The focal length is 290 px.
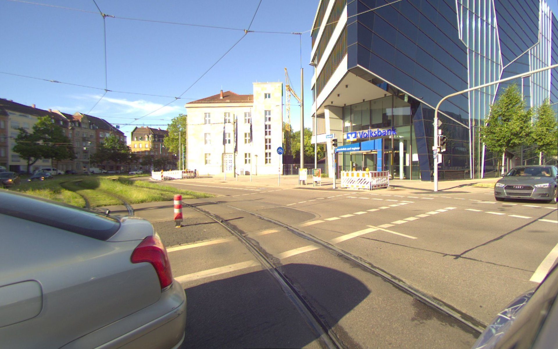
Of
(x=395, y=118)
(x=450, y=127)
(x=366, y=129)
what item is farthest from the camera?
(x=366, y=129)

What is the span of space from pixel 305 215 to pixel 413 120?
22.8m

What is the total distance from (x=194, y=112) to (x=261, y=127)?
495 inches

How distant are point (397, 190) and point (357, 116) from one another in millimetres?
18909

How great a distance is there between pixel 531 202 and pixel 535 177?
106 cm

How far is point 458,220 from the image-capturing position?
735 cm

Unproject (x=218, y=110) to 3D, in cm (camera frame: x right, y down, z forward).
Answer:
(-1002, -1045, 5140)

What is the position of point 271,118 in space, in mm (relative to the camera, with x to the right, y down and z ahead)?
(-746, -8734, 49664)

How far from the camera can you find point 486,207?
918cm

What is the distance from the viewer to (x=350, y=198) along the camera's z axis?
12.5m

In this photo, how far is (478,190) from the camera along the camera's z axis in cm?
1554

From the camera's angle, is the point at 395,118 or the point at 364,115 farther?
the point at 364,115

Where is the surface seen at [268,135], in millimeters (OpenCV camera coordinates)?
(-1088, -5911, 49828)

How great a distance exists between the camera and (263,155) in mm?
49790

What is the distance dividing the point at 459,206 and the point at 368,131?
2261 cm

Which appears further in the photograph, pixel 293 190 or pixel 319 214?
pixel 293 190

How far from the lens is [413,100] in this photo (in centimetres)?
2380

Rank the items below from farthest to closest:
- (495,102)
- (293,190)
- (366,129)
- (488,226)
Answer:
1. (366,129)
2. (495,102)
3. (293,190)
4. (488,226)

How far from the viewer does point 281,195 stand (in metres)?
15.2

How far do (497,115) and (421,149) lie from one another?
219 inches

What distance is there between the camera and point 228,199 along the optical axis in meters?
13.7

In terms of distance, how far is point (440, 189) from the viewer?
52.1ft

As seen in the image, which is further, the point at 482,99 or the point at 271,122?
the point at 271,122
